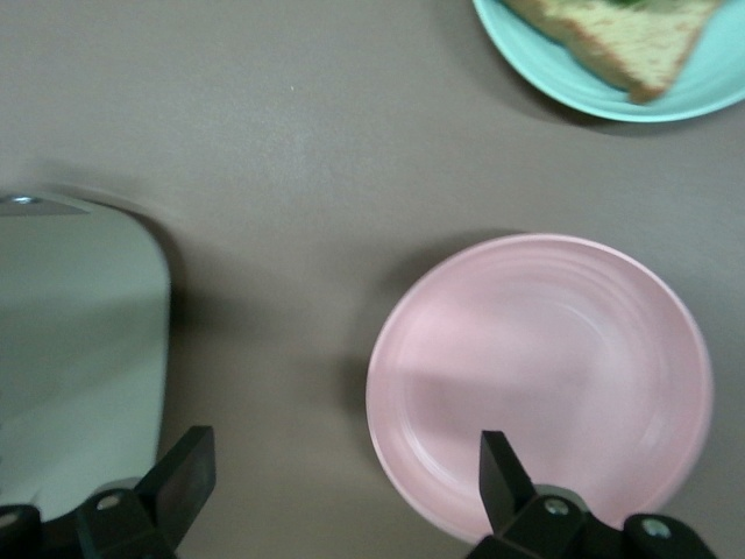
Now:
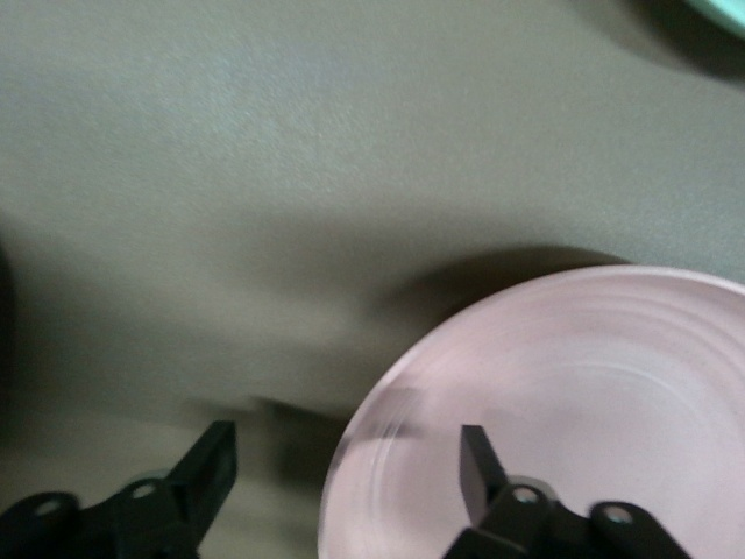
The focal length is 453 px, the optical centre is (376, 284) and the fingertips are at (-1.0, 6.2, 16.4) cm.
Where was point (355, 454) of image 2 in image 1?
[379, 382]
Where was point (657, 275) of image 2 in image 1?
[548, 239]
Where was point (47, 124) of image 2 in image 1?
[205, 181]
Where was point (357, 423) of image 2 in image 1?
[375, 362]
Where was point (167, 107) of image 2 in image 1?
[270, 167]
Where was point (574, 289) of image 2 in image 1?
[498, 252]
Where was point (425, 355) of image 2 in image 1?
[410, 310]
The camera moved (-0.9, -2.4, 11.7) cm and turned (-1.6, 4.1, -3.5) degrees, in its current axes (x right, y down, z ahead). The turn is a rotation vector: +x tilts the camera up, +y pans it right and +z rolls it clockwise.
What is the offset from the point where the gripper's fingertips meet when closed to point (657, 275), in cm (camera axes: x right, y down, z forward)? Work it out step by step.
Match in image 1: (548, 239)
Lens distortion: small
With the camera's turn undone = (548, 239) rotated by (1.6, -4.1, 3.5) degrees = (515, 237)
Disparity in x = 515 − 657 = -142 px
Pixels from centre = 515 − 376 = 139 px
Depth = (focal length × move right − pixels from centre × move ahead) ÷ disparity = (453 × (-0.9) − 139 × 11.7) ÷ (-142) = (-407.7 − 1626.3) ÷ (-142) = -2034 ÷ (-142) = 14.3 cm
Right of the camera = (x − centre x) × depth ÷ focal length = (657 − 376) × 14.3 ÷ 453 = 8.9 cm
Down from the camera = (y − centre y) × depth ÷ focal length = (275 − 284) × 14.3 ÷ 453 = -0.3 cm
From the fingertips = (right, down, depth) − fingertips = (8.9, -0.3, 14.3) − (-1.0, 6.2, 16.4) = (9.9, -6.5, -2.1) cm
If I closed now, would that point be between the fingertips? no
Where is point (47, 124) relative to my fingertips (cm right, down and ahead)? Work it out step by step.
Match in image 1: (205, 181)
Lens distortion: small
With the camera's turn undone = (205, 181) rotated by (1.6, -4.1, 3.5) degrees = (173, 153)
Disparity in x = 173 − 47 = 126 px
Pixels from centre = 173 − 376 = -203 px
Depth = (focal length × move right − pixels from centre × move ahead) ÷ disparity = (453 × (-0.9) − (-203) × 11.7) ÷ 126 = (-407.7 − (-2375.1)) ÷ 126 = 1967.4 ÷ 126 = 15.6 cm
Right of the camera ≈ -11.5 cm
Down from the camera ≈ -5.6 cm
From the fingertips = (right, down, depth) − fingertips = (-11.5, -5.6, 15.6) − (-1.0, 6.2, 16.4) = (-10.5, -11.8, -0.8) cm
If I closed now, would that point be between the fingertips? no
